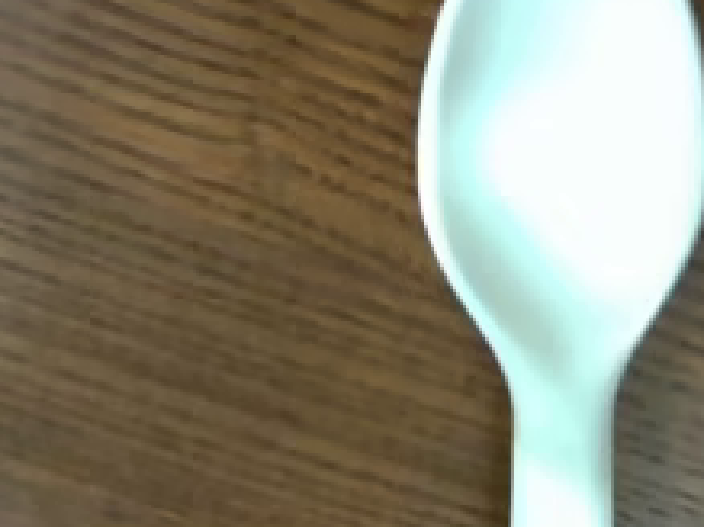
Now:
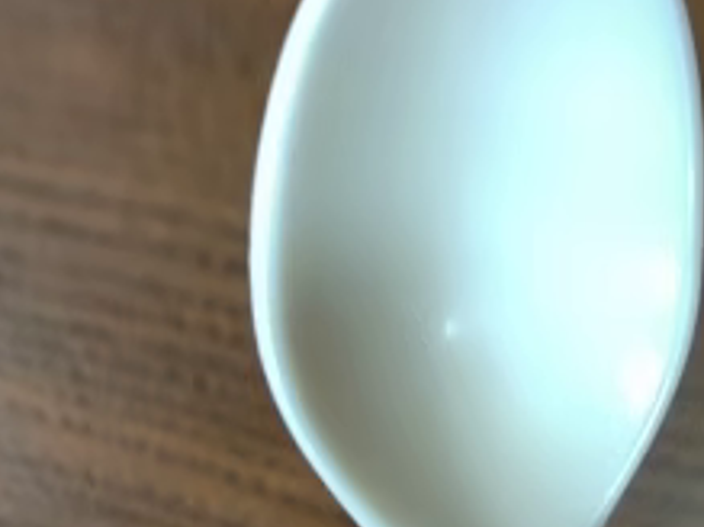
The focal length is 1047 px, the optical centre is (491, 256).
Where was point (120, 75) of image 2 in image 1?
out of view
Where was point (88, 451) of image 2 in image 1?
[337, 207]
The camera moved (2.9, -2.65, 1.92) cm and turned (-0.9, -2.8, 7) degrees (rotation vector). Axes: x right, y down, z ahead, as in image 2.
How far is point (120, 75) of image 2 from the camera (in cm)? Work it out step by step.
Same point in image 1: out of view, so can't triangulate
Depth by eye: about 9.8 cm
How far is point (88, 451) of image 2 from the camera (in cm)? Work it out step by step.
Same point in image 1: (337, 207)
Lens distortion: small
With the camera's turn undone = (337, 207) rotated by (0.9, 2.8, -7) degrees = (383, 207)
Shift in x = 383 - 88 = 295 px
Pixels from centre = 383 - 491 = -108 px
Depth = (focal length * move right - pixels from centre * move ahead) / shift = (1047 * 2.9 - (-108) * 1.92) / 295 = (3036.3 - (-207.36)) / 295 = 3243.66 / 295 = 11.0 cm
